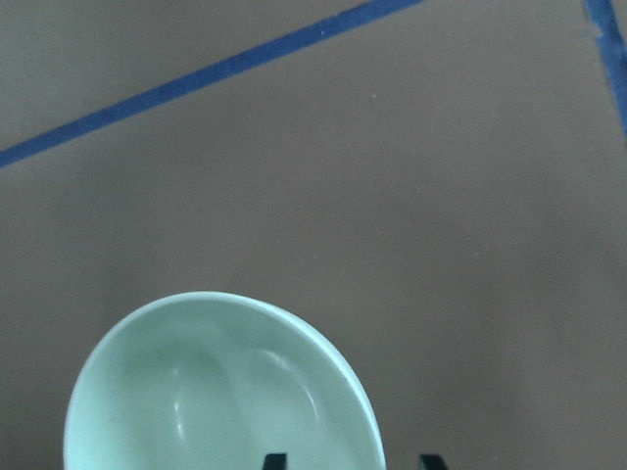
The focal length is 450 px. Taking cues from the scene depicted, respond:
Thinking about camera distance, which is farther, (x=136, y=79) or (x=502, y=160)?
(x=136, y=79)

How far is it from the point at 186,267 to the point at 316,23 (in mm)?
141

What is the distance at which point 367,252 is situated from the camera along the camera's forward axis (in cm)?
21.3

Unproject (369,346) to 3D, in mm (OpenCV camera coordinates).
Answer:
(26, 53, 212)

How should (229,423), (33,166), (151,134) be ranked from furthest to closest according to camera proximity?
1. (33,166)
2. (151,134)
3. (229,423)

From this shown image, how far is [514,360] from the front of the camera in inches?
7.67

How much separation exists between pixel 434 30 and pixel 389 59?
23 millimetres

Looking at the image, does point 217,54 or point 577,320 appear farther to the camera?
point 217,54

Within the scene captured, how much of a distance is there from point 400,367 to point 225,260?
101mm

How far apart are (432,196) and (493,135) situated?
37 millimetres

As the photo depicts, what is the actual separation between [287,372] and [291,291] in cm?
3.8

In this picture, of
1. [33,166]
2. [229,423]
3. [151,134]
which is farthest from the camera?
[33,166]

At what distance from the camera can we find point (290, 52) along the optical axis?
0.227 metres

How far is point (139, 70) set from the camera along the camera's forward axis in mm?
252

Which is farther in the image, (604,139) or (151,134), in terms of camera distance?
(151,134)

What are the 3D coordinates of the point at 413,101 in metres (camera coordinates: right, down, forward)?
(0.046, -0.061, 0.209)

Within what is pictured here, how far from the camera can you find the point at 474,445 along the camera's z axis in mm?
199

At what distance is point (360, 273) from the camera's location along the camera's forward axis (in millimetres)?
214

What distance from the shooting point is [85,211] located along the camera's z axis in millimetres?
260

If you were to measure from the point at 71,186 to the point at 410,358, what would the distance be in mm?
211

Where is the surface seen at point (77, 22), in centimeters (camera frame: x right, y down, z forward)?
(-13.9, -12.4, 26.5)

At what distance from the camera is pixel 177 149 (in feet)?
0.799

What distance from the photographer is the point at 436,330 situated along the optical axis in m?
0.204
